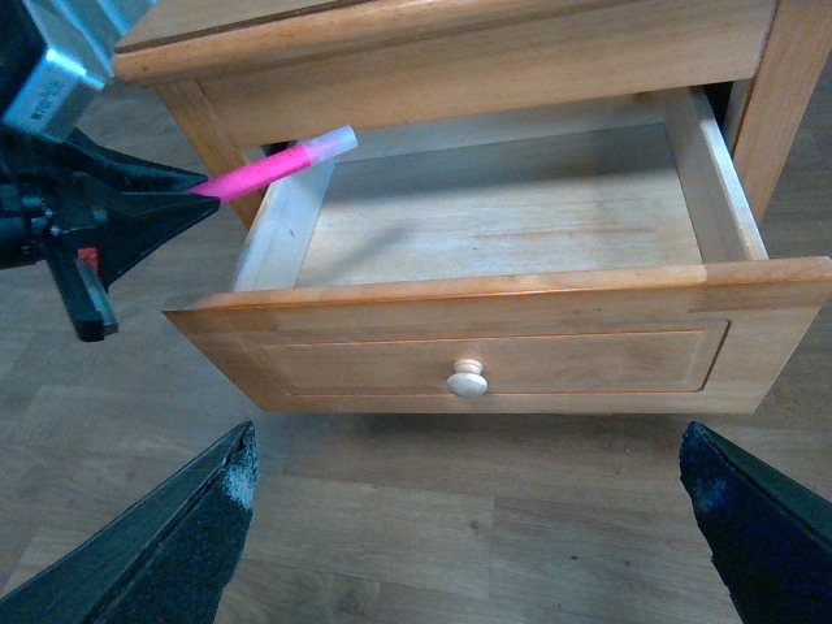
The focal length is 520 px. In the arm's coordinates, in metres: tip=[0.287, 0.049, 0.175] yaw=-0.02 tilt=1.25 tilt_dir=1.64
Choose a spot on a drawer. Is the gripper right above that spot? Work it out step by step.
Drawer: at (585, 358)
Where the gripper would land: below the image
Error right in the image ~ 0.051 m
Error up in the image ~ 0.135 m
Image right, in the arm's axes = (cos(yaw), sin(yaw)) = (cos(-0.02), sin(-0.02)) = (1.000, -0.020)
Image up, in the arm's axes = (-sin(yaw), cos(yaw)) = (0.020, 1.000)
Move = error right * image right + error up * image up = 0.051 * (1.000, -0.020) + 0.135 * (0.020, 1.000) = (0.054, 0.134) m
New position = tip + move = (0.287, 0.049) + (0.054, 0.134) = (0.341, 0.183) m
Distance to move = sqrt(0.054**2 + 0.134**2) = 0.144 m
Lined up (within 0.02 m)? 0.144 >= 0.02, so no
